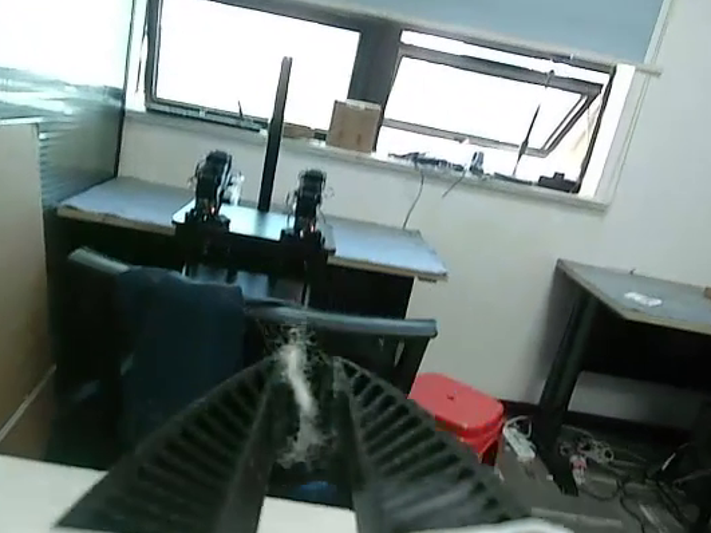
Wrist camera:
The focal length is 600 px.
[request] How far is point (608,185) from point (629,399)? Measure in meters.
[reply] About 0.777 m apart.
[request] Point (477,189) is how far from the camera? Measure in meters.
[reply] 2.039 m.
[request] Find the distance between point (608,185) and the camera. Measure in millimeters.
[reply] Point (608,185) sits about 2035 mm away.
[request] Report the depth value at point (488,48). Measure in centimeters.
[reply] Close to 196.2 cm.
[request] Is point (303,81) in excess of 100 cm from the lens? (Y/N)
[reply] Y
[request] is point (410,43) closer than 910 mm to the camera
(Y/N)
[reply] N
